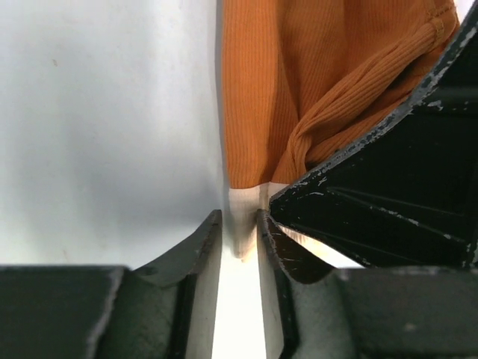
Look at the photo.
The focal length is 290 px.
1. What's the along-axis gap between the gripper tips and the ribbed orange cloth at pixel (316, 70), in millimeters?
~57 mm
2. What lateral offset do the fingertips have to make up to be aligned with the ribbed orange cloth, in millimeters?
Right: 42 mm
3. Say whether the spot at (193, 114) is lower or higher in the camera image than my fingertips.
Higher
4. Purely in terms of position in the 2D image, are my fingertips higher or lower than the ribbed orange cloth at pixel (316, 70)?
Lower
